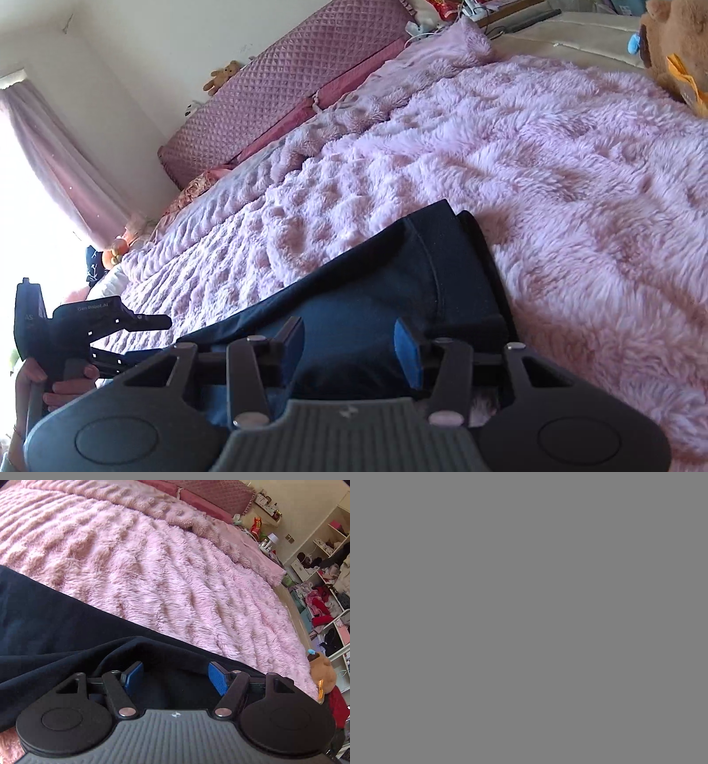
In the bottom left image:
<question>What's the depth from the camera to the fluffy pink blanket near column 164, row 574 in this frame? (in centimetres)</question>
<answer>35.4 cm</answer>
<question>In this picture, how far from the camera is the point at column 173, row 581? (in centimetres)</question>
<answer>35.5 cm</answer>
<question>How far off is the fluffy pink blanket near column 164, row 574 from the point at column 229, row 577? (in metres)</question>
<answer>0.256 m</answer>
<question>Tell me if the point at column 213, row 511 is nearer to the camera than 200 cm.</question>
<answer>yes</answer>
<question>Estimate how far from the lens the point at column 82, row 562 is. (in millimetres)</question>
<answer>263 mm</answer>
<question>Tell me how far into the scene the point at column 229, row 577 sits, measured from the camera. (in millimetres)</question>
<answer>506 mm</answer>
